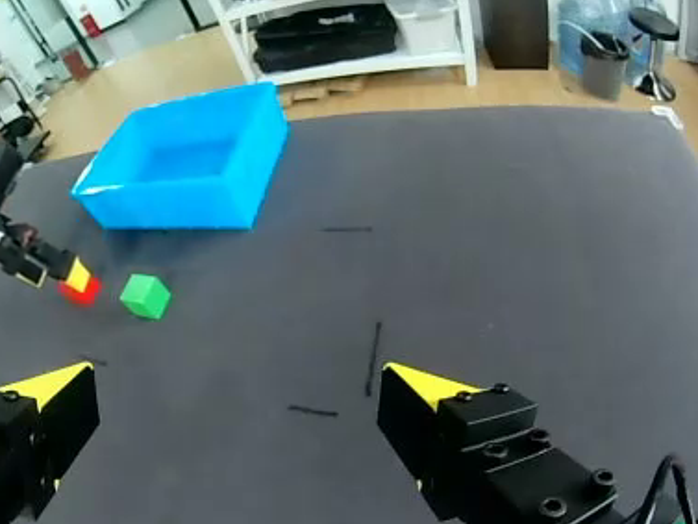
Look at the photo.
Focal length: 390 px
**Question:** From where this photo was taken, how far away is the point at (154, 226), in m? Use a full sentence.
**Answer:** From the viewpoint of this photo, the point at (154, 226) is 0.398 m away.

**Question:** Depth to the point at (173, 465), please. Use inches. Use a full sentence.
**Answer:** The point at (173, 465) lies at roughly 9.7 in from the camera.

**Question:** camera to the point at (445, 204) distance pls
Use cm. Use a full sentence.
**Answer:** The estimated depth of the point at (445, 204) from the camera is 35.0 cm.

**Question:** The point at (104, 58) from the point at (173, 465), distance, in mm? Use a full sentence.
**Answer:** The point at (104, 58) and the point at (173, 465) are 4480 mm apart.

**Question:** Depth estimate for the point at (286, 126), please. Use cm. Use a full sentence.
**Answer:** From where the picture was taken, the point at (286, 126) is about 44.2 cm away.

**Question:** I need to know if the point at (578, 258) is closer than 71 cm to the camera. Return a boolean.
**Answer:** True

